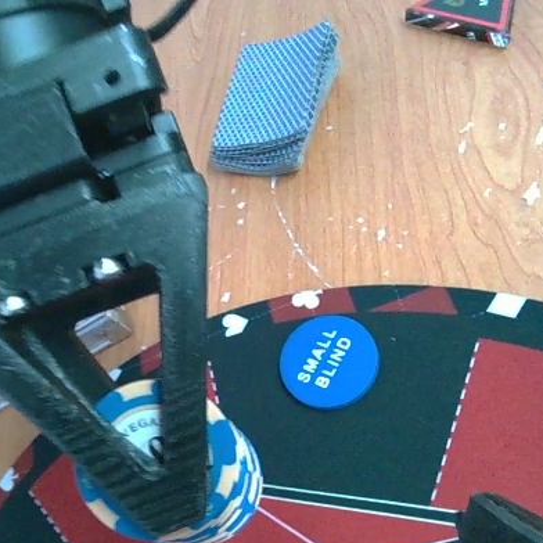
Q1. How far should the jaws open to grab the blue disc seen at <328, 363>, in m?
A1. Around 0.048 metres, I'd say.

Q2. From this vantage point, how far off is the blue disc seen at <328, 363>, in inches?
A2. The blue disc seen at <328, 363> sits about 10.5 inches away.

